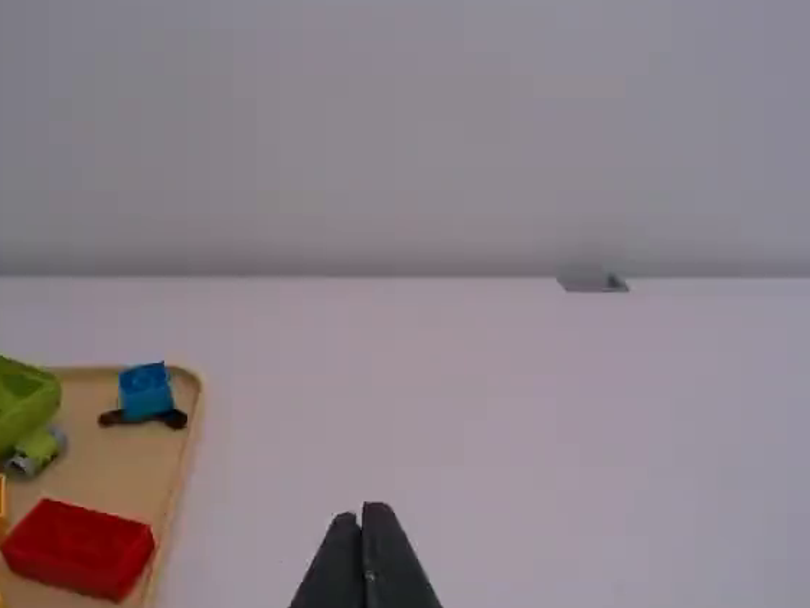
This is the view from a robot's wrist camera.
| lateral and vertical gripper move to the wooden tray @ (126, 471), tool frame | 14.4 centimetres to the left, then 15.4 centimetres down |
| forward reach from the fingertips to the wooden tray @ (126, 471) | 20.1 centimetres |
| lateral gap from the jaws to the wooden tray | 14.4 centimetres to the left |
